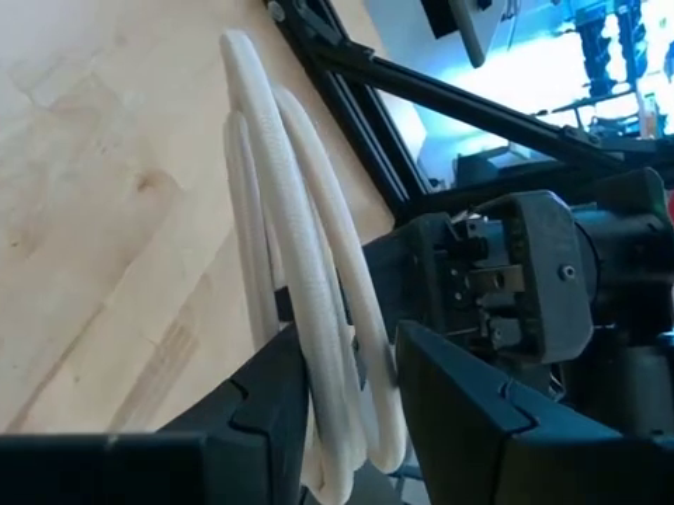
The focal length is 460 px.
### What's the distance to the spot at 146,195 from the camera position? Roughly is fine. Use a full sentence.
Along the camera's viewing axis, the spot at 146,195 is 11 inches out.

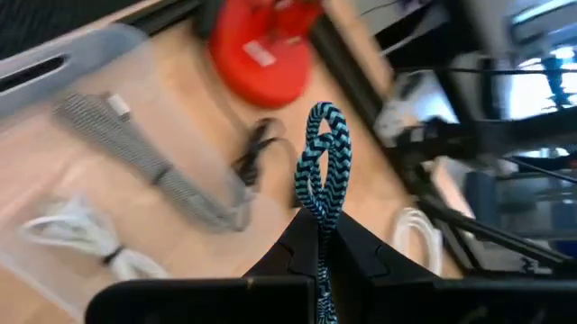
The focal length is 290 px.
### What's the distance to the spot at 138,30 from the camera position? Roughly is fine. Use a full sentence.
Along the camera's viewing axis, the spot at 138,30 is 10 inches out.

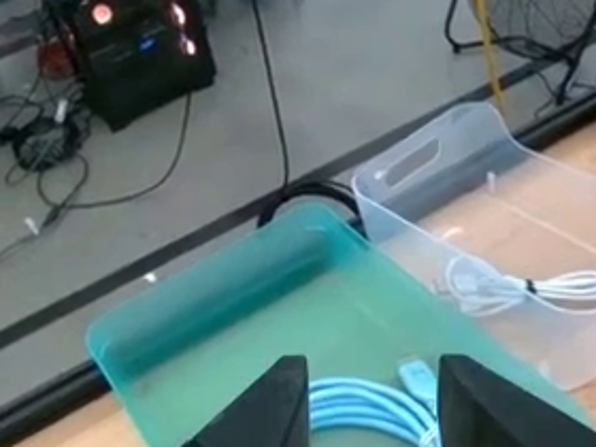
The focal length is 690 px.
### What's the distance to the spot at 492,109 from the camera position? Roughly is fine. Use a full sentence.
Along the camera's viewing axis, the spot at 492,109 is 22 inches out.

